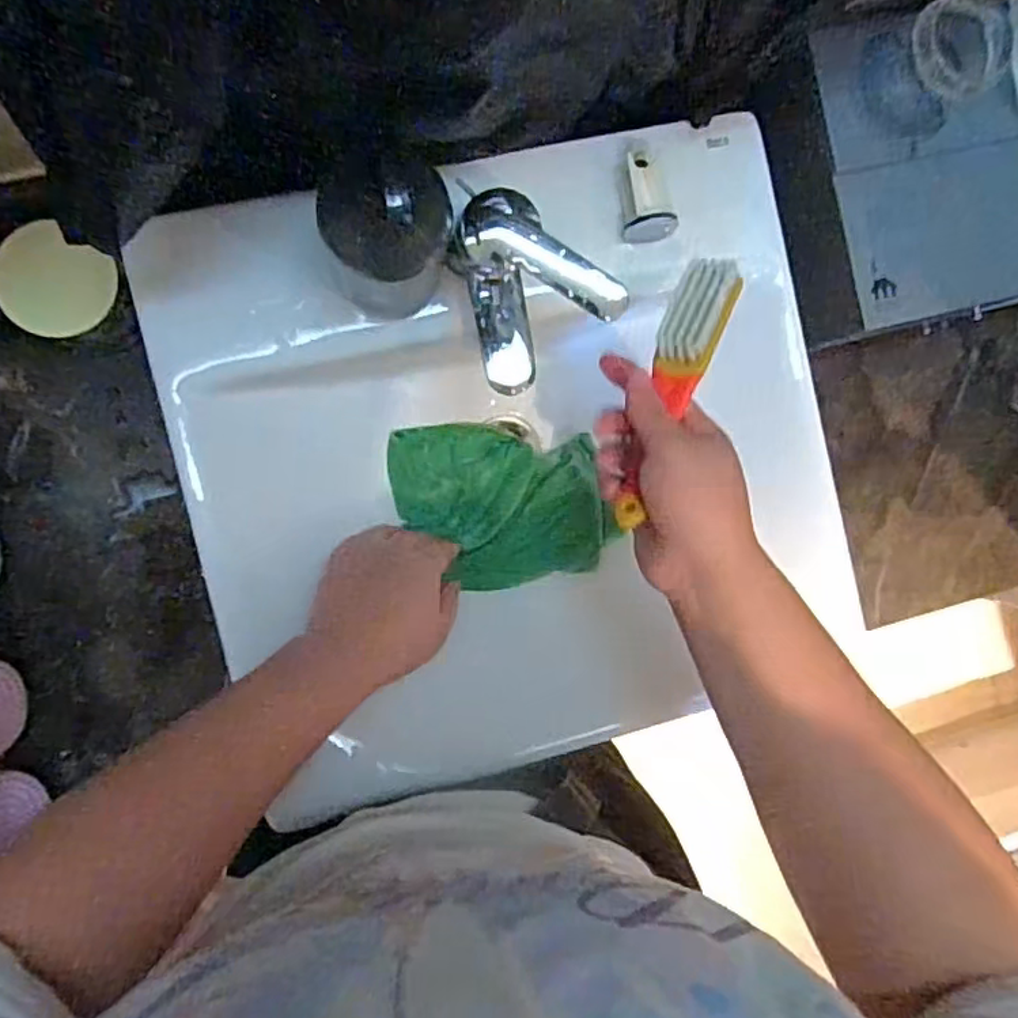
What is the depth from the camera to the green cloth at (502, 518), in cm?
63.3
